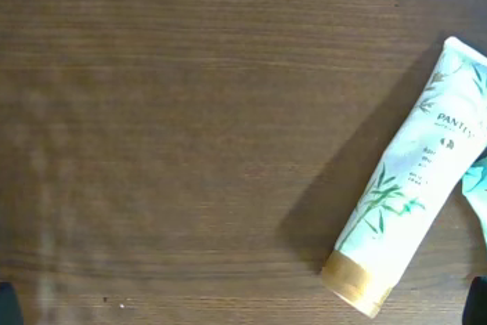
Question: The gripper must shift which way to line up with the tube at [473, 97], left or right?
Answer: right

Question: Along the gripper's forward direction, how far do the fingertips have left to the tube at [473, 97]?
Answer: 240mm

